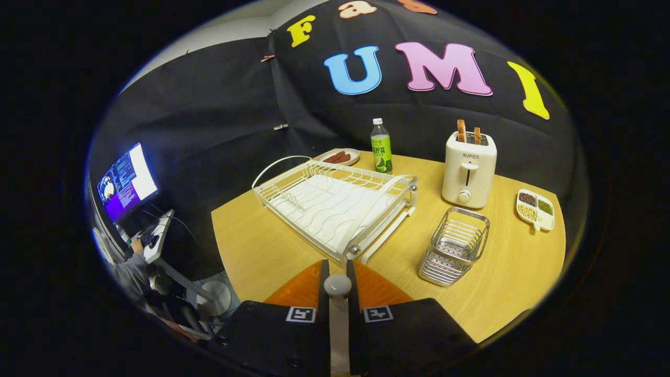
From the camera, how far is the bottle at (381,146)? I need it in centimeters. About 48.1 cm
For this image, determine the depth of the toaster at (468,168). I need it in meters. About 0.264 m
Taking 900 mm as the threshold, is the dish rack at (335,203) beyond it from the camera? No
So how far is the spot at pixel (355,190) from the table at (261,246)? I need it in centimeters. About 30.0 cm
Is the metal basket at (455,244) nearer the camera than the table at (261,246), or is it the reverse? The metal basket
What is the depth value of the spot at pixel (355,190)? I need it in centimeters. About 48.4 cm
